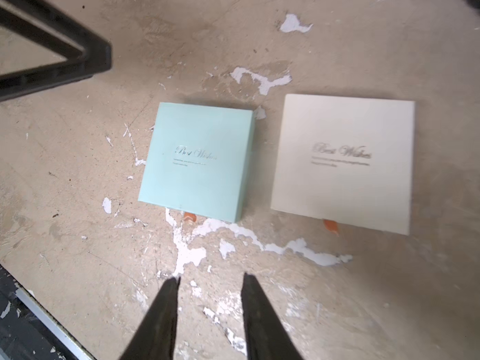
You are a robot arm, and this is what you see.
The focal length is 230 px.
forward reach from fingertips to the cream box @ (344,164) = 9.4 cm
the cream box @ (344,164) vertical alignment error from the gripper axis, hand camera = up 0.6 cm
the cream box @ (344,164) lateral side vs the fingertips = right
end effector tip to the mint box @ (197,164) distance = 12.2 cm
